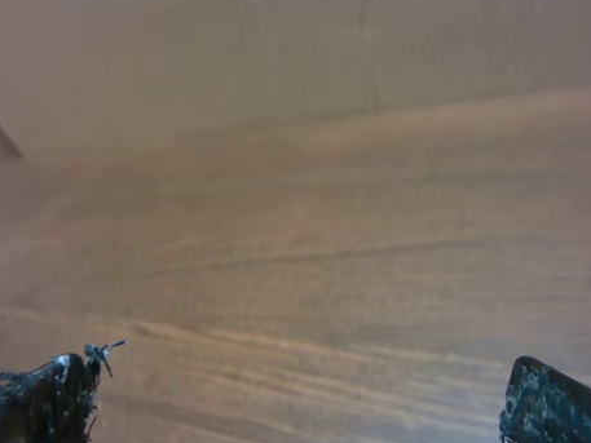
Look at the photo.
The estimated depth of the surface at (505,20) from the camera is 47.2 centimetres.
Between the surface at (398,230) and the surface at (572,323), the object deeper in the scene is the surface at (398,230).
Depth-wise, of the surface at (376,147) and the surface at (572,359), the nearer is the surface at (572,359).
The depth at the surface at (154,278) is 46.9 centimetres.
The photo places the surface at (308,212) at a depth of 47.3 centimetres.
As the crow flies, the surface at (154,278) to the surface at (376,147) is 30.9 centimetres.
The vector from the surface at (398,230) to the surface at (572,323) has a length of 16.5 centimetres.
